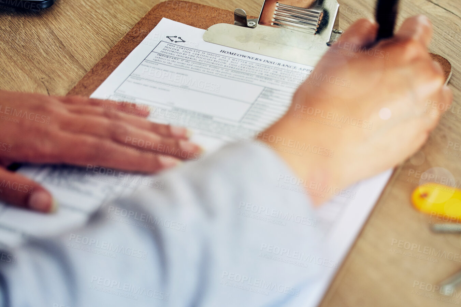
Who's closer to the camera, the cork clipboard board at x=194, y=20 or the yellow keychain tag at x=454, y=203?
yellow keychain tag

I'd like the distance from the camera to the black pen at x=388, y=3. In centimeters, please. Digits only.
34.4

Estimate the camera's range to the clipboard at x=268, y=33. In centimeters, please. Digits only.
38.4

